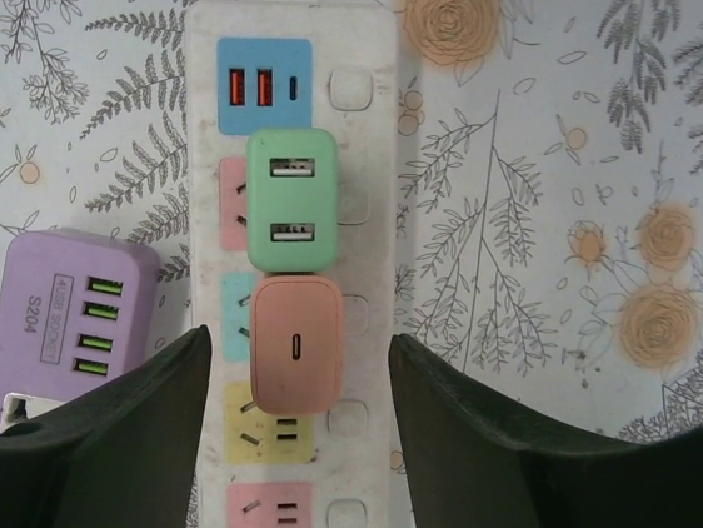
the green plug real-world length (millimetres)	40
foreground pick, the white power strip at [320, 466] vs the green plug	green plug
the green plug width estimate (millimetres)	25
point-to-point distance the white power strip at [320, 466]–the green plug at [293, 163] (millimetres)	122
